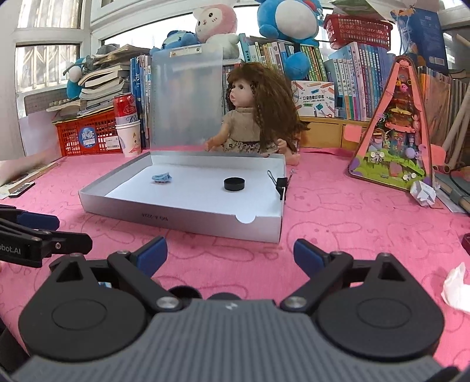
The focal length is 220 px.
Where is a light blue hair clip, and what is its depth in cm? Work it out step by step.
Pixel: (164, 178)
Edges: (153, 180), (171, 176)
Size in pixels = √((171 - 153)² + (180 - 176)²) = 18 px
True size ≈ 3.4 cm
Depth = focal length × true size / size in pixels = 220 × 3.4 / 18 = 41.6 cm
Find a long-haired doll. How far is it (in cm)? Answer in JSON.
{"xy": [261, 122], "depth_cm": 45.9}
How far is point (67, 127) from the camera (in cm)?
65.1
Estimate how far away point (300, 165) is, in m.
0.46
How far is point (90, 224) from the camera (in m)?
0.27
